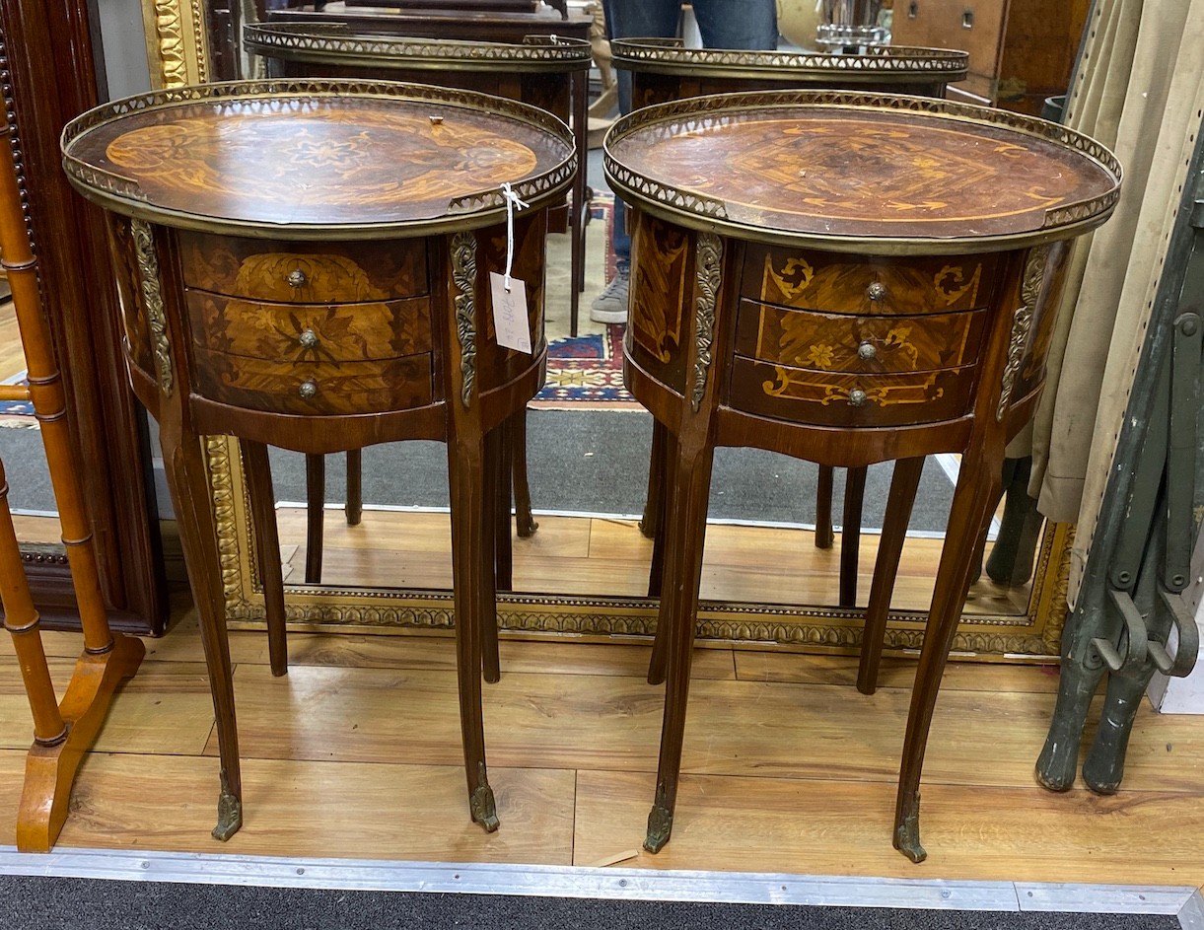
Question: Estimate the physical length of the marquetry inlaid table top at (x=859, y=172) from the picture.
Answer: ~46 centimetres

Question: What's the overall length of the brass sabot foot at (x=228, y=812)?
Answer: ~7 centimetres

Question: Please estimate the real-world length of the paper price tag, taking its longest visible dimension.
Answer: ~7 centimetres

